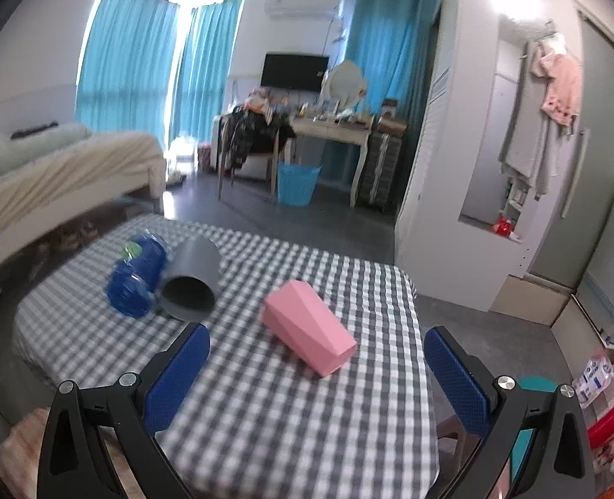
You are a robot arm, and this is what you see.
The point at (463,343) appears at a camera distance of 0.96 m.
Between the point at (281,158) and the point at (263,299), the more distant from the lens is the point at (281,158).
In this image, the depth of the point at (380,44) is roughly 1.93 m.
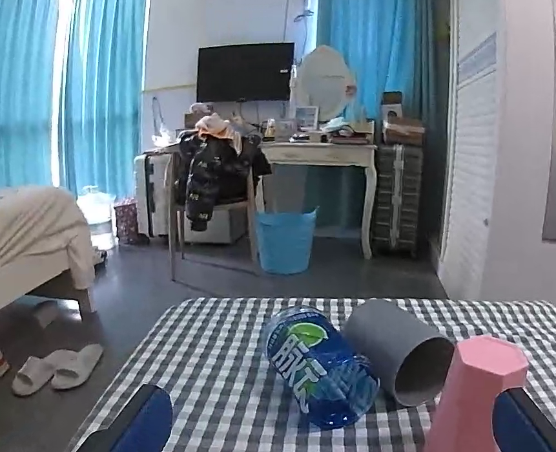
The point at (46,246) appears at a camera distance of 1.41 m.
Between the point at (102,269) and the point at (309,312), the more distant from the lens is the point at (102,269).
In this image, the depth of the point at (249,0) is roughly 2.70 m.
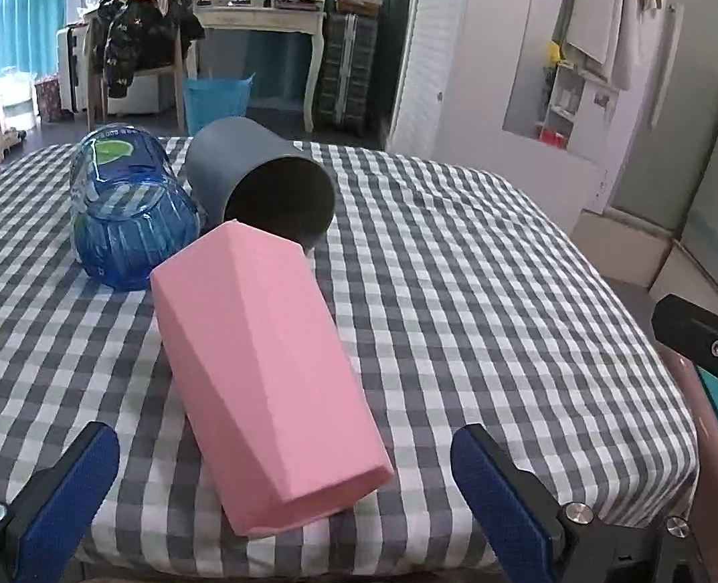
The point at (3,531) appears at a camera distance of 0.04 m.
Between the point at (549,455) and the point at (590,56), the more distant from the lens is the point at (590,56).
In this image, the depth of the point at (334,419) is roughly 0.11 m.
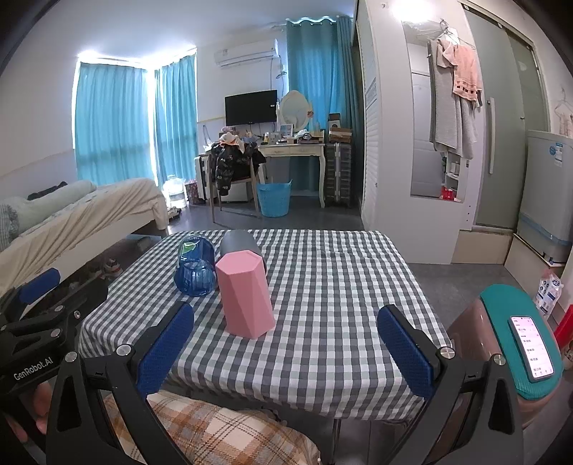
The point at (354,111) appears at a camera distance of 2.19 m.
Between the point at (189,375) and the point at (303,91), the more distant from the lens is the point at (303,91).
In this image, the depth of the point at (361,336) is roughly 0.24 m.
